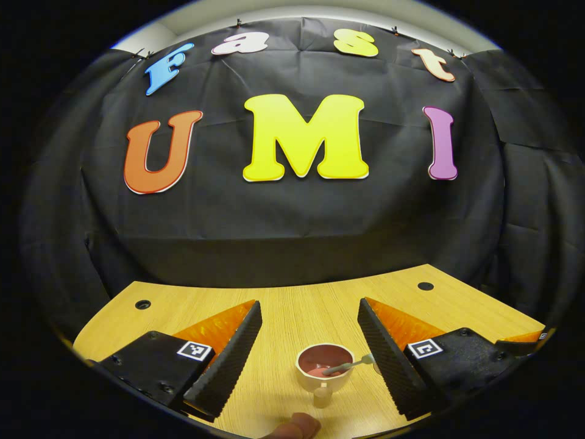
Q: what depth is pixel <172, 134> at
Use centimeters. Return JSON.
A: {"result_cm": 44.2}
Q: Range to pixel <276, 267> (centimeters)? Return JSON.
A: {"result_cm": 50.0}
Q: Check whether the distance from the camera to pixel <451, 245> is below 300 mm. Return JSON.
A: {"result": false}
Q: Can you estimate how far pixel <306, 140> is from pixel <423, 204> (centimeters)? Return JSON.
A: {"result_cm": 39.9}
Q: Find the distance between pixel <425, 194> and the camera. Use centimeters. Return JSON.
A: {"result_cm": 48.0}
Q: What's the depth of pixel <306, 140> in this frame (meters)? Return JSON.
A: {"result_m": 0.461}
